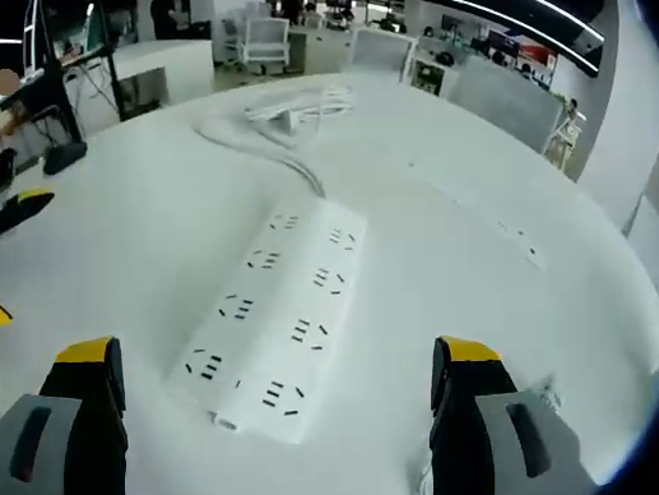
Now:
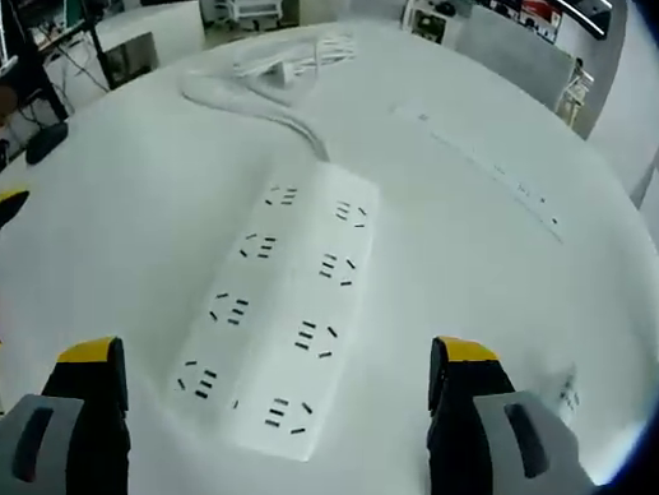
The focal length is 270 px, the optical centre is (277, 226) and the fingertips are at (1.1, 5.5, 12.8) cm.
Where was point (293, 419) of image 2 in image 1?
[287, 401]
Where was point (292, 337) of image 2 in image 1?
[289, 331]
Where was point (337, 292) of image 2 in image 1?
[327, 299]
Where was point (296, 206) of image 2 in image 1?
[296, 230]
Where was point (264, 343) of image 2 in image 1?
[265, 335]
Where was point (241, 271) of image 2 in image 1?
[248, 277]
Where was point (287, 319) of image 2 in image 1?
[285, 317]
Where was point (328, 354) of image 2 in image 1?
[319, 347]
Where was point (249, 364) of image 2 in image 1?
[251, 351]
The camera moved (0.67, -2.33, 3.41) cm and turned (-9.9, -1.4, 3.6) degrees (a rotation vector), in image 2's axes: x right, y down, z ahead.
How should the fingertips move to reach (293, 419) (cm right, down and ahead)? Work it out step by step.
In image 1: (287, 401)
Lens distortion: too large to triangulate
Depth ~ 11.8 cm
Right of the camera ~ 0.8 cm
Down from the camera ~ 10.4 cm
Offset = (right, down, depth) - fingertips = (0.8, 10.4, 11.8) - (1.1, 5.5, 12.8) = (-0.3, 4.9, -1.0) cm
Between the fingers? no
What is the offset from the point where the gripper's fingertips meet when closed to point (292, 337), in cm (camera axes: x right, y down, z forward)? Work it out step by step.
In image 1: (289, 331)
Lens distortion: small
With the camera's turn undone = (289, 331) rotated by (9.9, 1.4, -3.6) degrees = (300, 279)
Parallax in y = 279 - 337 = -58 px
Pixels from centre = 279 - 226 = 53 px
Depth = (focal length * move down - pixels from centre * move ahead) / parallax = (270 * (-2.33) - 53 * 3.41) / (-58) = (-629.1 - 180.73) / (-58) = -809.83 / (-58) = 14.0 cm
Right of the camera ~ 0.8 cm
Down from the camera ~ 6.1 cm
Offset = (right, down, depth) - fingertips = (0.8, 6.1, 14.0) - (1.1, 5.5, 12.8) = (-0.3, 0.6, 1.2) cm
Between the fingers? maybe
